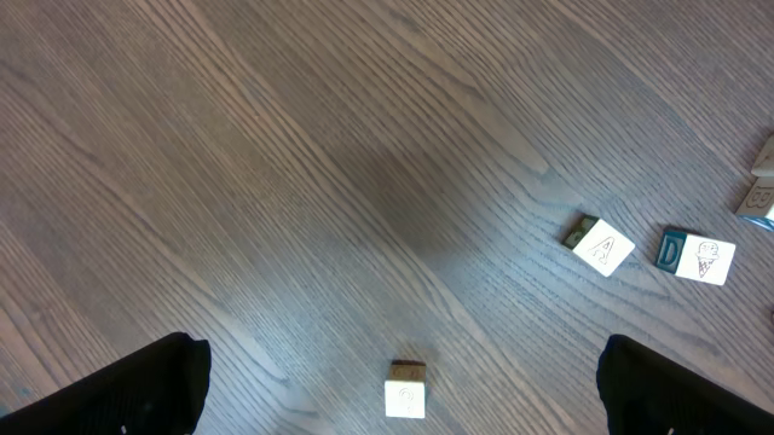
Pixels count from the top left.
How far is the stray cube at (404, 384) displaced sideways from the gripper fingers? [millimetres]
13 millimeters right
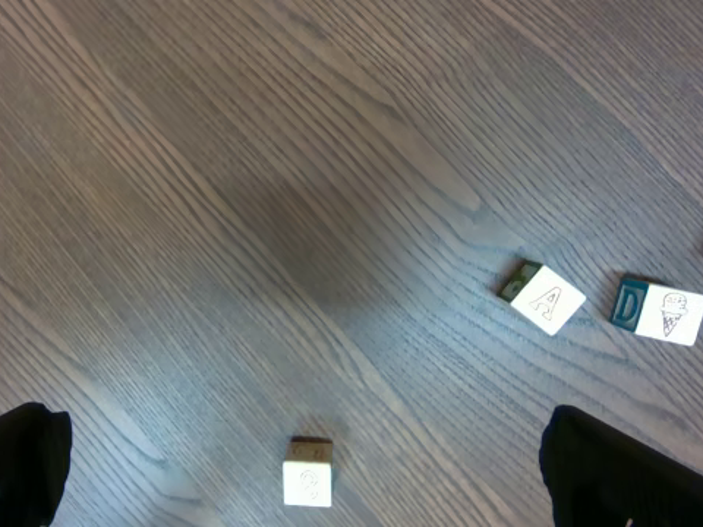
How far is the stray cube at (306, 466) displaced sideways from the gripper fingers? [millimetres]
13 millimeters right
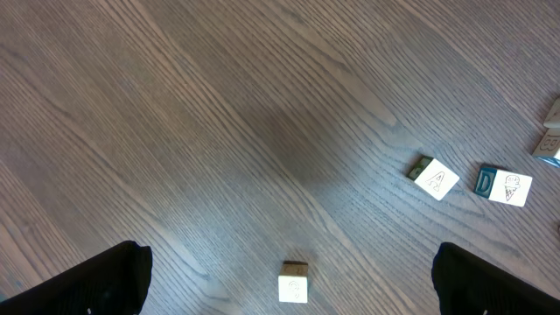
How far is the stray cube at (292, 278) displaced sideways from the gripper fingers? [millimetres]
13 millimeters right
